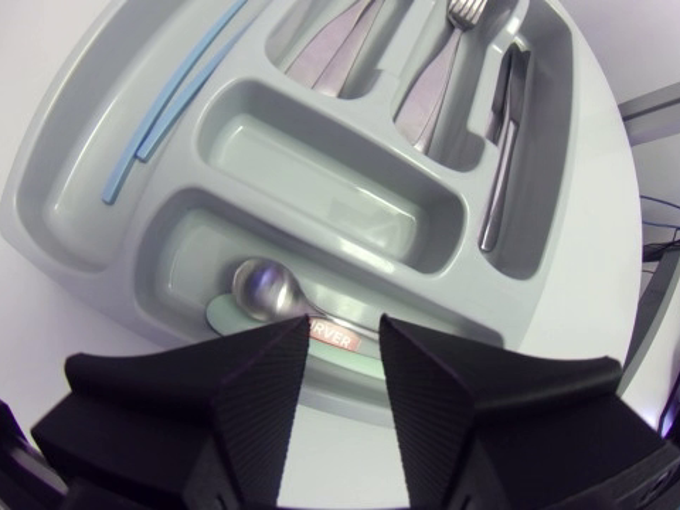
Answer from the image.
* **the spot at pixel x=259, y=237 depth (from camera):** 149 mm
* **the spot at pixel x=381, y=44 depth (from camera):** 170 mm
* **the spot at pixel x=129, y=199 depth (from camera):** 139 mm
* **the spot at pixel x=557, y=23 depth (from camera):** 185 mm
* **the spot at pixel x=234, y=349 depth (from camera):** 69 mm
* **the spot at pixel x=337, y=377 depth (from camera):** 157 mm
